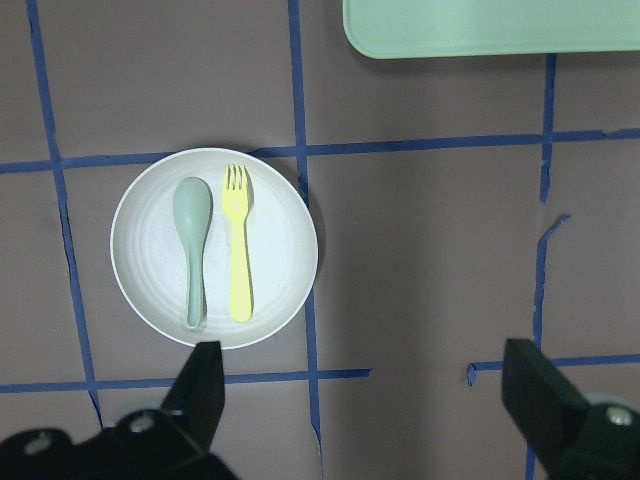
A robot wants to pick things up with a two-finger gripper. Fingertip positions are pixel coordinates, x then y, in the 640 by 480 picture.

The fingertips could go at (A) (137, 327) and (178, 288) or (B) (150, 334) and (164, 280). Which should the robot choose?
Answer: A

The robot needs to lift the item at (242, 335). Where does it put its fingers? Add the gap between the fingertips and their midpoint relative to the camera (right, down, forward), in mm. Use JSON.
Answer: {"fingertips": [[214, 255], [263, 239]], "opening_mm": 53, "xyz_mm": [-90, 10, 473]}

